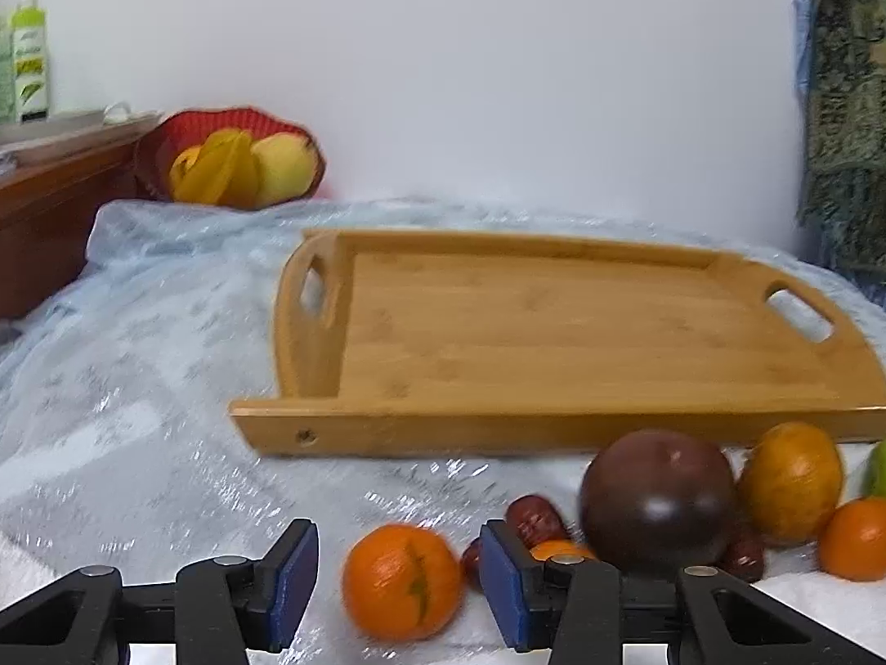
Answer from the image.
Width-wise, the tangerine near (403, 583) comes in at 4 cm.
The distance between the lens and the dark purple fruit near (657, 498) is 20 cm.
